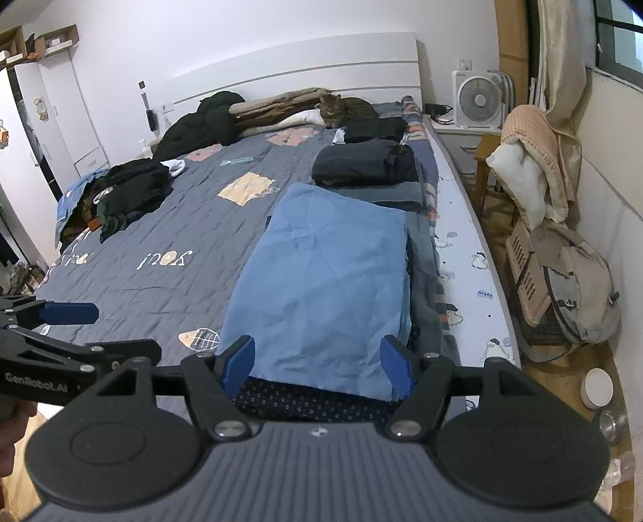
Q: Quick one: is the blue garment @ (322, 287) under 600 millimetres wide?
A: Yes
Q: Please tell me the depth of the white fan as seen from the camera. (Unit: millimetres) No need to be exact. Don't use digits.
A: One thousand two hundred sixty-five millimetres
